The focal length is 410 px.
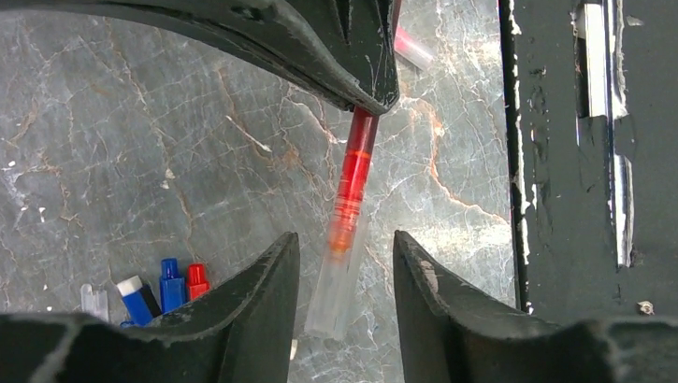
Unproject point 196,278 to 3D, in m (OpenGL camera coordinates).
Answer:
(-0.084, -0.052, -0.240)

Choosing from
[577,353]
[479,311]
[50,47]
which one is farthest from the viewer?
[50,47]

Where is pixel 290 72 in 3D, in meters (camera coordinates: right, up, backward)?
(-0.014, 0.034, -0.114)

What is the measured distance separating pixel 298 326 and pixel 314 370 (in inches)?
1.21

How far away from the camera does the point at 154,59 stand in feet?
0.786

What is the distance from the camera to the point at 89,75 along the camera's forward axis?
239mm

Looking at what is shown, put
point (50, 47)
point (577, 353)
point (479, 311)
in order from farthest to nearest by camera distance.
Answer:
1. point (50, 47)
2. point (479, 311)
3. point (577, 353)

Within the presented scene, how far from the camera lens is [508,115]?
0.249 metres

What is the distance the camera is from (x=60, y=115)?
0.788 feet

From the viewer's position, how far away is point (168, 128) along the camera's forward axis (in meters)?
0.243

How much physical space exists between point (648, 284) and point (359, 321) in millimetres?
190

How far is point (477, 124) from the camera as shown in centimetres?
24.8

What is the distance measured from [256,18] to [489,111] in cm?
20.2

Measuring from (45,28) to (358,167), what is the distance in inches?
8.60

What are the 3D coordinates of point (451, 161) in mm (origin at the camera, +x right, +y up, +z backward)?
(70, 19, -250)

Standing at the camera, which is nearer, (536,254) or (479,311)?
(479,311)

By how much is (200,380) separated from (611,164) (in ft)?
0.914

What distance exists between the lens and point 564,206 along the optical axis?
0.831ft

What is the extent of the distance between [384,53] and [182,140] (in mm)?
155

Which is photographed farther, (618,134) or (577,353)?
(618,134)

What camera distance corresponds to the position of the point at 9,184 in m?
0.242

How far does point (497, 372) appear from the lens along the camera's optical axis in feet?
0.160

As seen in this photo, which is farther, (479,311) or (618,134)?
(618,134)
